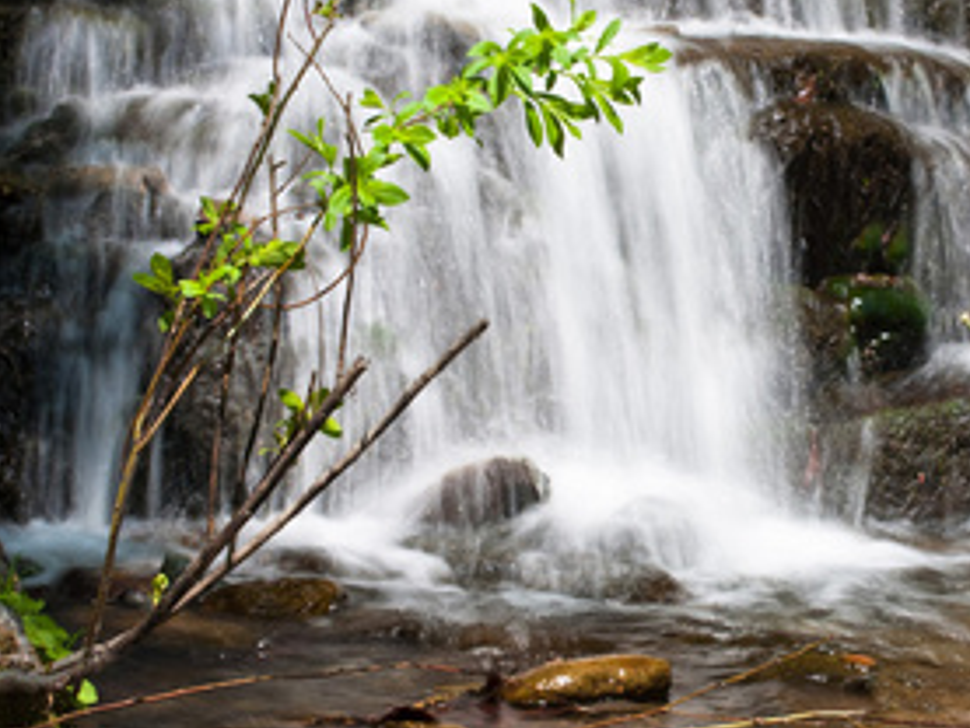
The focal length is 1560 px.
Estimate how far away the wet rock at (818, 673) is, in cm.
475.8
